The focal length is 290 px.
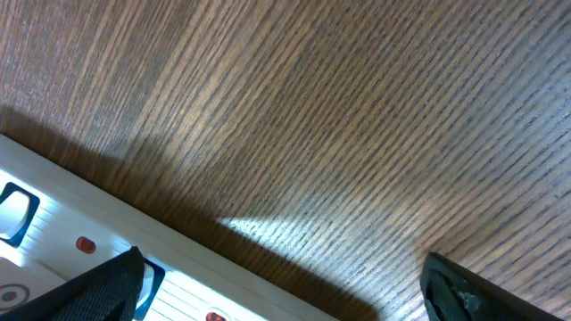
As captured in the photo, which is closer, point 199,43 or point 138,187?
point 199,43

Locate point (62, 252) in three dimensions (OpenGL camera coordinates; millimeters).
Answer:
(-83, -35, -108)

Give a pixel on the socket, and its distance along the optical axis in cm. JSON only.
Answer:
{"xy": [98, 241], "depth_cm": 10.7}

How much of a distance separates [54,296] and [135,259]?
0.090 ft

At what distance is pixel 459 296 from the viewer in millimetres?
76

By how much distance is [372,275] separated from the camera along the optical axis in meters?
0.102

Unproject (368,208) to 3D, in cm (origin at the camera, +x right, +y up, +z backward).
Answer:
(2.9, -1.6, -9.6)

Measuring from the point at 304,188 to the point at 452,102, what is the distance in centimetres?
5.2

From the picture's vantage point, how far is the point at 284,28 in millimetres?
88

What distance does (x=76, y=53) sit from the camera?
0.351ft

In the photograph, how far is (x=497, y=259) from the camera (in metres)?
0.091

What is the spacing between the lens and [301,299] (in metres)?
0.112

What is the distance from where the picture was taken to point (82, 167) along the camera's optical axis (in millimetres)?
121

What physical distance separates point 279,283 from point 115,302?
5.6cm

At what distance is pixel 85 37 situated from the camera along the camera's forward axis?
10.5cm

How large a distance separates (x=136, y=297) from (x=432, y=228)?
9.7 cm

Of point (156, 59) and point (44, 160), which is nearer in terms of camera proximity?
point (156, 59)

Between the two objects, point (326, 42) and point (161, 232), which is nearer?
point (326, 42)
